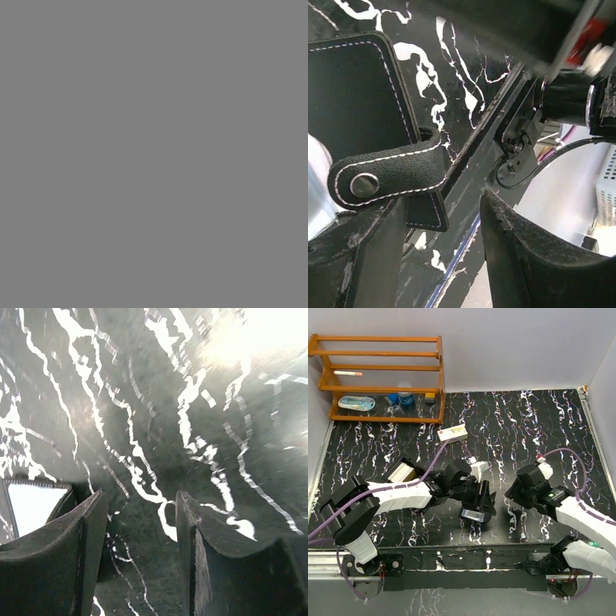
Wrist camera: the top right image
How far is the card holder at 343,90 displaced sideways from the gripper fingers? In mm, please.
From here, 46 millimetres to the left.
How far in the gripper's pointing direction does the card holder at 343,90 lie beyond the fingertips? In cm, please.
3.3 centimetres ahead.
